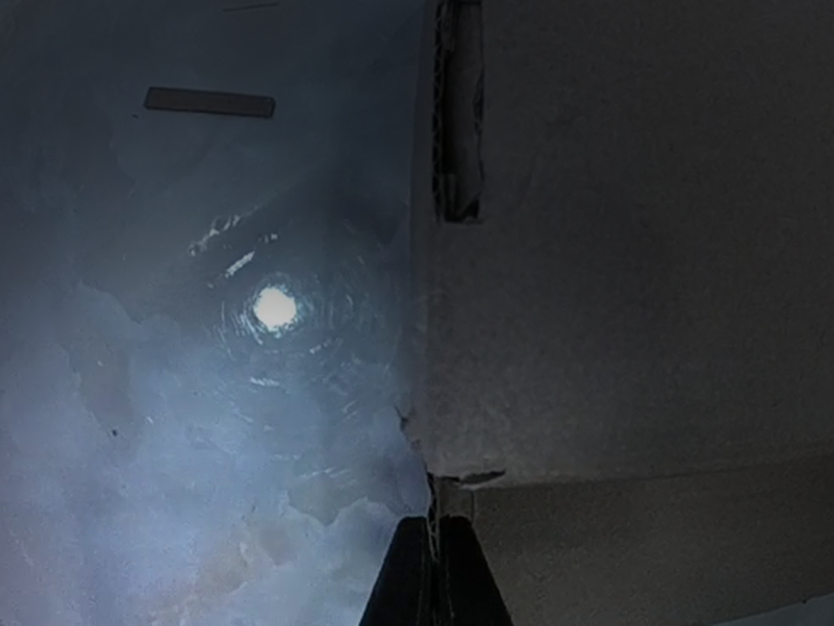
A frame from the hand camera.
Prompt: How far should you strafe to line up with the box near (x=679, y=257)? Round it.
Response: Right by 3 centimetres

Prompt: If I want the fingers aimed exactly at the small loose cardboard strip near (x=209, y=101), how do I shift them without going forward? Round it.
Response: Left by 5 centimetres / up by 6 centimetres

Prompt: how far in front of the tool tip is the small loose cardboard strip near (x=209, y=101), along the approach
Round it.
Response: 6 centimetres

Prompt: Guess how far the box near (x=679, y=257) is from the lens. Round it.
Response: 7 centimetres

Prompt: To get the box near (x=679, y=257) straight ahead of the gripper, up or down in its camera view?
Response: Up

